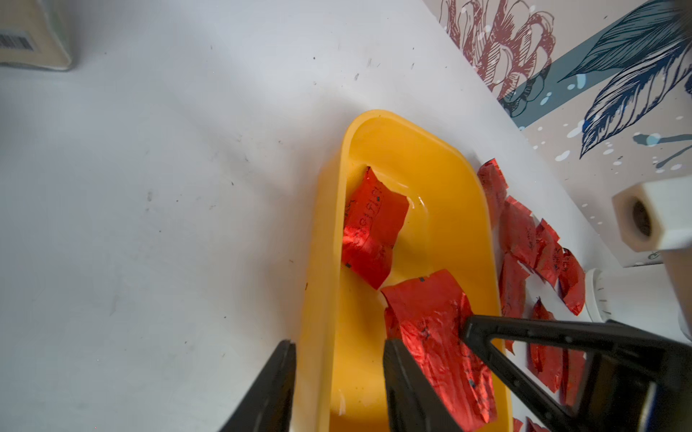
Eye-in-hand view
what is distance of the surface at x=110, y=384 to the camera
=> 12.5 cm
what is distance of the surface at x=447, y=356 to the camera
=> 14.1 cm
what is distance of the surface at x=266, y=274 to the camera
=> 17.6 cm
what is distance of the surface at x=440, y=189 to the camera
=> 25.4 cm
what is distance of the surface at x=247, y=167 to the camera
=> 18.7 cm
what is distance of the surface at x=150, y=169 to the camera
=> 15.5 cm
